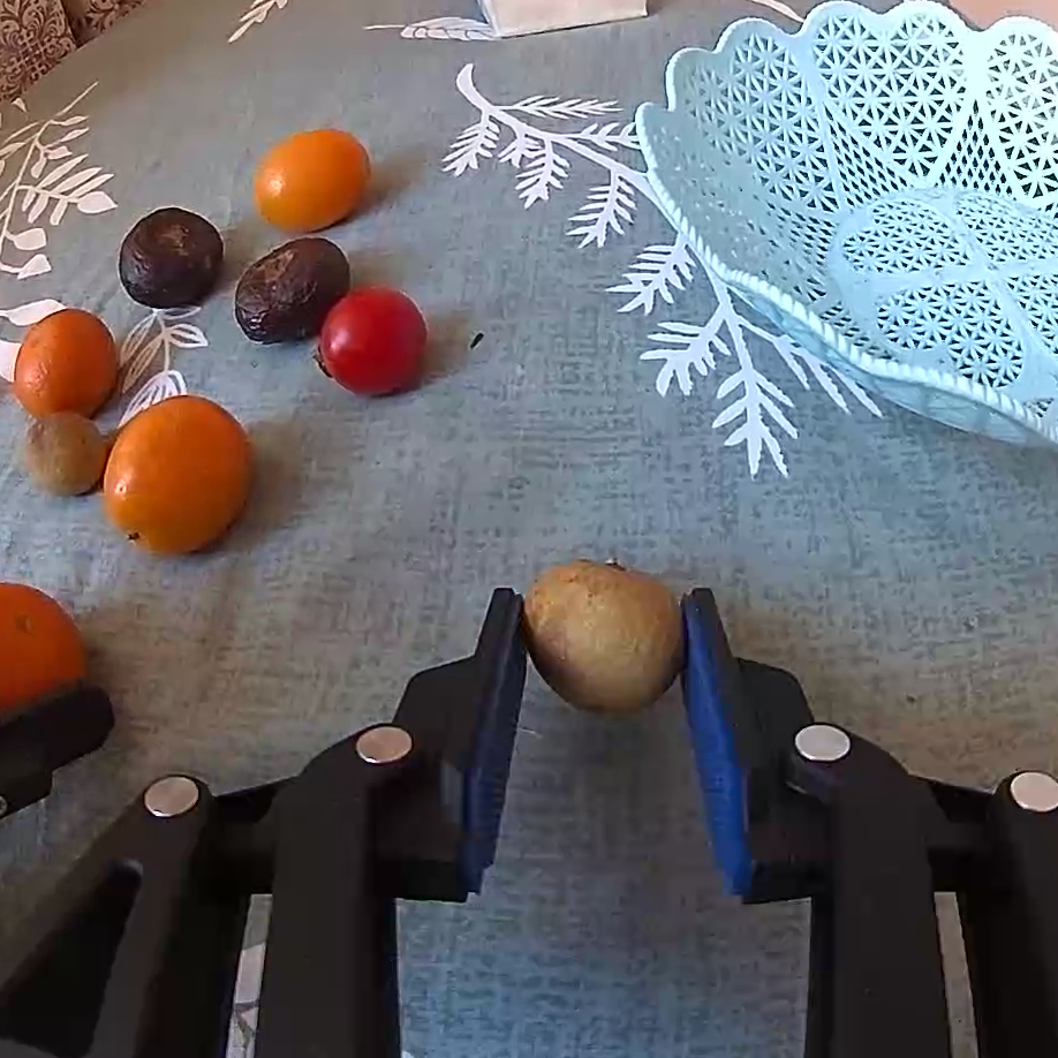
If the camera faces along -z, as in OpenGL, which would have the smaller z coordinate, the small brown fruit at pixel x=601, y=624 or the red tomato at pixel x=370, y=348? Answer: The red tomato.
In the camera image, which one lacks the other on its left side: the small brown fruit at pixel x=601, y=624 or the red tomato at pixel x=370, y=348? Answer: The red tomato.
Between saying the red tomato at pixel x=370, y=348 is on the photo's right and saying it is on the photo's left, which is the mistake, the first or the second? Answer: The first.
